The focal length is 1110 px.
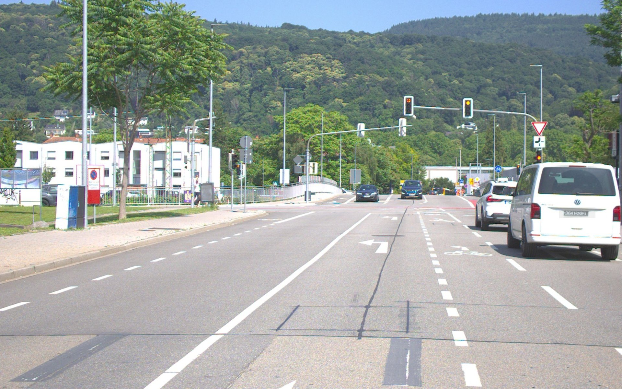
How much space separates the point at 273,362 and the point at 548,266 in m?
12.6

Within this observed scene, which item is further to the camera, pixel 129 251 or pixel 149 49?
pixel 149 49

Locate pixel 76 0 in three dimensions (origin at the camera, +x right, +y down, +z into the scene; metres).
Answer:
(-8.11, -6.58, 38.67)

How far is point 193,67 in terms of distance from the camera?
37981 millimetres

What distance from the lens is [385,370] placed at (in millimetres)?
8936

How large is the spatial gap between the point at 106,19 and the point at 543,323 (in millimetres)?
28961

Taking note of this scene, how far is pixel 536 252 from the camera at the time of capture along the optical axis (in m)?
22.2

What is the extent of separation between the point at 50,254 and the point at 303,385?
13.7m

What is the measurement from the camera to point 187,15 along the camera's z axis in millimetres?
38217

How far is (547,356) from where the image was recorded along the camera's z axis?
981 centimetres

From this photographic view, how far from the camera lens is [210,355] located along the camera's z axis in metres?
9.57

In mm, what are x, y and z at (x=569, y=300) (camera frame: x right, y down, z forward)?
(3398, 1427, 14479)

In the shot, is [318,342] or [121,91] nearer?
[318,342]

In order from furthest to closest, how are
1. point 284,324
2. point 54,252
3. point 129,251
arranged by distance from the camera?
point 129,251 > point 54,252 > point 284,324

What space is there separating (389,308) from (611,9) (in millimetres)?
27882

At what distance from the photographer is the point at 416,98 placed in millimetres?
58987

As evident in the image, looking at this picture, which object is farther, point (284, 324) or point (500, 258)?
point (500, 258)

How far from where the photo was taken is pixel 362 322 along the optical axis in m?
11.9

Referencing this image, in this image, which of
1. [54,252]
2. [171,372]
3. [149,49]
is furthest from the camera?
[149,49]

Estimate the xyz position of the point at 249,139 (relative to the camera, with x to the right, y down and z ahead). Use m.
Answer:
(-2.73, -2.31, 50.91)

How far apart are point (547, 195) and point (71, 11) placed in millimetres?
22240

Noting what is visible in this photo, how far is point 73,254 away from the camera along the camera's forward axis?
21.3m

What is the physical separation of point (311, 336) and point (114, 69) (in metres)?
27.9
